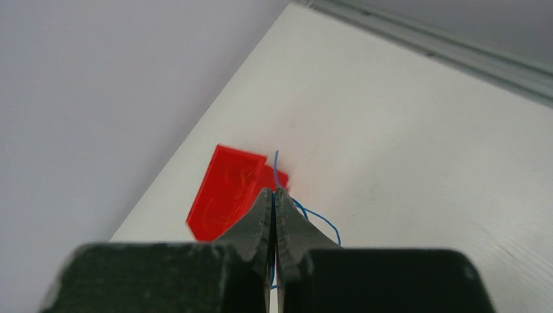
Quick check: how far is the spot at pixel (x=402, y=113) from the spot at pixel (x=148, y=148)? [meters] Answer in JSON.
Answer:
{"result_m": 0.568}
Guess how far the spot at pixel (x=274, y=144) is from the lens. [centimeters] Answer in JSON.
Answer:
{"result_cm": 50.4}
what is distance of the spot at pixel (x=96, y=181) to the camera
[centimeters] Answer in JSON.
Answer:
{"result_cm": 67.1}
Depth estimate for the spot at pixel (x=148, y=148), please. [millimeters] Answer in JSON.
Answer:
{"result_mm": 684}
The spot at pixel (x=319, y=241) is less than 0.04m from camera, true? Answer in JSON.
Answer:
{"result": false}
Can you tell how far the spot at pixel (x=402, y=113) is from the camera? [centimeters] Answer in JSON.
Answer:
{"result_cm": 38.4}
